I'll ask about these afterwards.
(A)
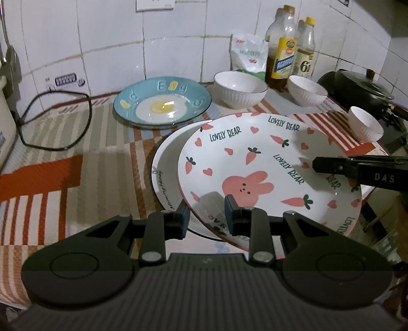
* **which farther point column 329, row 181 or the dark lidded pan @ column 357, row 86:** dark lidded pan @ column 357, row 86
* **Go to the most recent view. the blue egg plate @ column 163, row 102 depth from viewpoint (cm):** 40
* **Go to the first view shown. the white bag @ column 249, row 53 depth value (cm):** 46
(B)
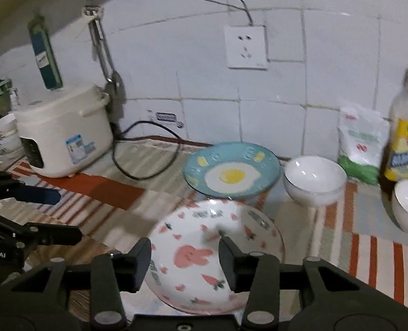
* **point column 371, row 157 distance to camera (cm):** 44
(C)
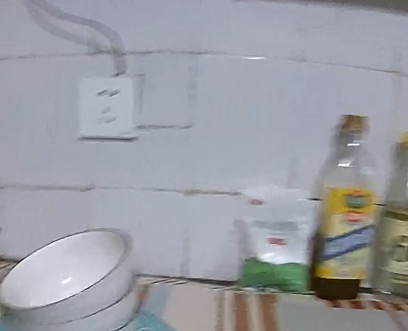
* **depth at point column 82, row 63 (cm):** 66
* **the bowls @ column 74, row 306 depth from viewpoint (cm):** 31
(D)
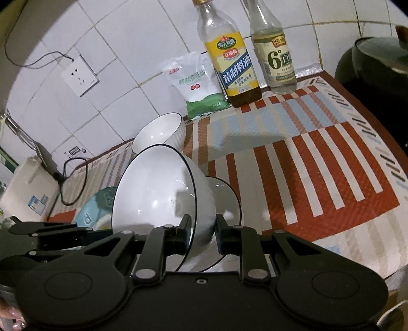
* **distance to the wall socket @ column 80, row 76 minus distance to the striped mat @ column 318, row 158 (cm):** 13
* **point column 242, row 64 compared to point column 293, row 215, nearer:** point column 293, row 215
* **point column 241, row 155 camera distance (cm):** 31
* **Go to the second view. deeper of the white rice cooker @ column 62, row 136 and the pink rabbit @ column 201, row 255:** white rice cooker
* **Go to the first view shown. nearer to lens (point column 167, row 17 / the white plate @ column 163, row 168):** white plate @ column 163, row 168
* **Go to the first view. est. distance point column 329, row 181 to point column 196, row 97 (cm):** 32
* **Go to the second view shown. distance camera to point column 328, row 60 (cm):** 44
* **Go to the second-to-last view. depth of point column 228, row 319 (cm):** 55
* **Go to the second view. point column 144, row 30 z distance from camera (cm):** 57
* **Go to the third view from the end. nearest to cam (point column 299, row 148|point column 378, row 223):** point column 378, row 223
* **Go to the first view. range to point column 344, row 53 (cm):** 57
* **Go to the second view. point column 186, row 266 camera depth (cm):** 37
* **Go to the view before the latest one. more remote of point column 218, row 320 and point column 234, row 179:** point column 234, row 179
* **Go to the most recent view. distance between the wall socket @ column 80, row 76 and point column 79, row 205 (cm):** 36
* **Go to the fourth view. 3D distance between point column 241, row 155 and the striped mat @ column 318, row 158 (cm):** 13
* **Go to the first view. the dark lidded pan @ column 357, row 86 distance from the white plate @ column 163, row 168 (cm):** 66
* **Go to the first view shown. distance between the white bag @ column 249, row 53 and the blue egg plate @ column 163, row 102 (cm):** 27
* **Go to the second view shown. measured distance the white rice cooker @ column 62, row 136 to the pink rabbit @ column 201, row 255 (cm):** 45
